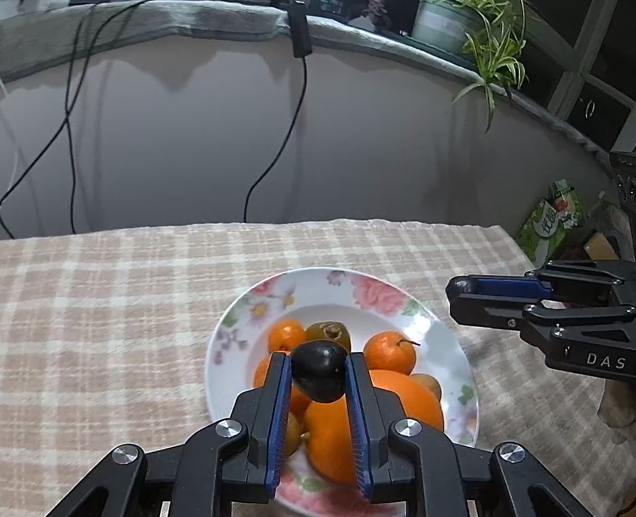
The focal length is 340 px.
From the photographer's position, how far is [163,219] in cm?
45.3

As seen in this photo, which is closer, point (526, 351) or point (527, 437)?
point (527, 437)

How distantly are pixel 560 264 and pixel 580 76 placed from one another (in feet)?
6.650

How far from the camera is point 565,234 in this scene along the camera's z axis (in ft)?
2.198

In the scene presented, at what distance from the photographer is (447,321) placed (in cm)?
29.8

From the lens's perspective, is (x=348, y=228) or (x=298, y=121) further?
(x=298, y=121)

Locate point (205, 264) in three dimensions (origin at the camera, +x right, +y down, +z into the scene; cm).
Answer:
(-9.3, 0.4, 27.3)

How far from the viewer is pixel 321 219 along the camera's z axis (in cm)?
56.3

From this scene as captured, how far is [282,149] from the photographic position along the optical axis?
44.0 cm

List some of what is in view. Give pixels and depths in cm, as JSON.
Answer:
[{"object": "floral plate", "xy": [236, 337], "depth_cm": 20.1}, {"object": "small dark fruit", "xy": [319, 363], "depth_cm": 11.6}]

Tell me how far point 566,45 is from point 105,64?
198.6 cm

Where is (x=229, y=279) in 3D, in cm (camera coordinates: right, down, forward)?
(-7.1, 1.6, 26.9)

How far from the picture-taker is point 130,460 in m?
0.060

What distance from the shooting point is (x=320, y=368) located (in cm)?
11.5

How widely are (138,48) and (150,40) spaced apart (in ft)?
0.076

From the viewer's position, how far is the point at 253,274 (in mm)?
280

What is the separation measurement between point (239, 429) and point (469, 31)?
594 millimetres

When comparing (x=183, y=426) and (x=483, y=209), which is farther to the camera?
(x=483, y=209)
